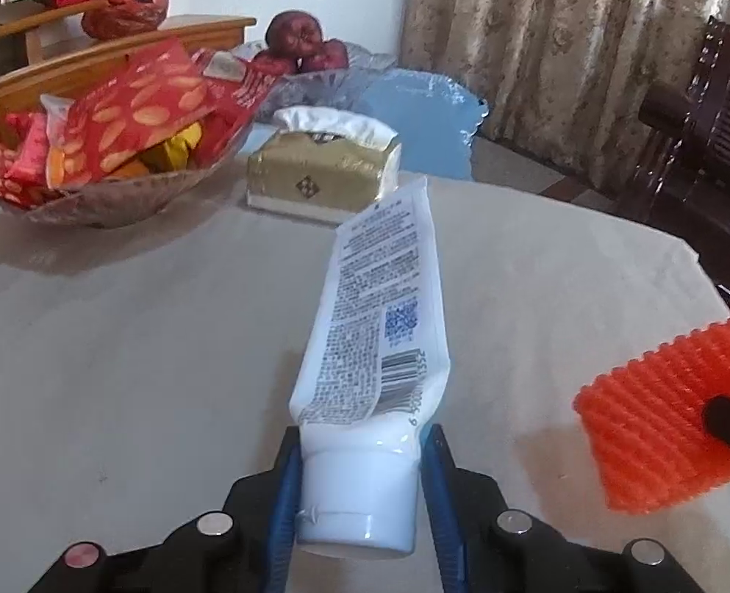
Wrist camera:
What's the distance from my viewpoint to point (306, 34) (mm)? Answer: 514 mm.
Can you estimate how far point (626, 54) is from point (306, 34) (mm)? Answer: 1655 mm.
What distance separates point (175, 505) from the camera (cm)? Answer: 18.3 cm.
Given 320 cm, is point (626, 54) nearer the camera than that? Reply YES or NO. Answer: YES.
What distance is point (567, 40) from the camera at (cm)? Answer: 162.3 cm.
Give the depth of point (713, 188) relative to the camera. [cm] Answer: 117.9 cm.
